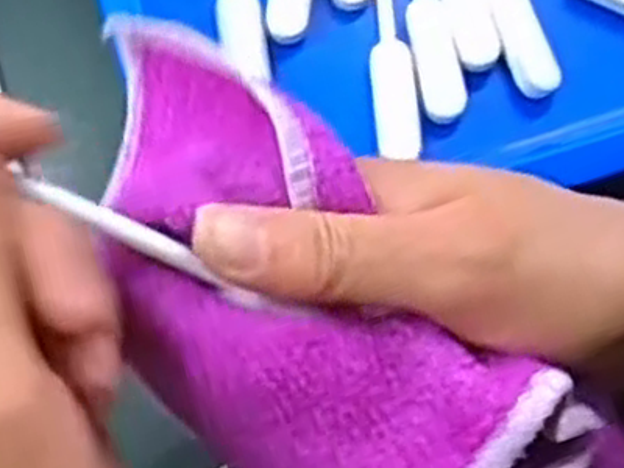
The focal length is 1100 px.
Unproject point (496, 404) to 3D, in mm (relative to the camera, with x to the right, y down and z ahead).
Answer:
(40, 36, 241)

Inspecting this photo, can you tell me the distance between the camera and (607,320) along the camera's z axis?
0.26 m

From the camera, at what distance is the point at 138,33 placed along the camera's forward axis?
28.7 cm

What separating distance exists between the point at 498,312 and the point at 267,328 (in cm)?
5.2

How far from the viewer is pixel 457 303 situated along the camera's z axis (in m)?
0.25

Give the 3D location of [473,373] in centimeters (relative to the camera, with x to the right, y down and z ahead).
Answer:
(3.5, 3.0, 24.5)

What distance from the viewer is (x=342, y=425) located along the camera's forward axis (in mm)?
244

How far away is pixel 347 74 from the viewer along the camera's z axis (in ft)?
1.26

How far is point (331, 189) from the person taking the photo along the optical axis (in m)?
0.26

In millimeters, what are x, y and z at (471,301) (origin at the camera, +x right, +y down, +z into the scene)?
(35, 15, 246)

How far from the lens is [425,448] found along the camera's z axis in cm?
24.5

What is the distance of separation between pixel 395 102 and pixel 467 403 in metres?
0.16

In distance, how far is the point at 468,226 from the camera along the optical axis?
0.24 metres

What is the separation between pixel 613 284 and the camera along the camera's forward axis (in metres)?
0.25
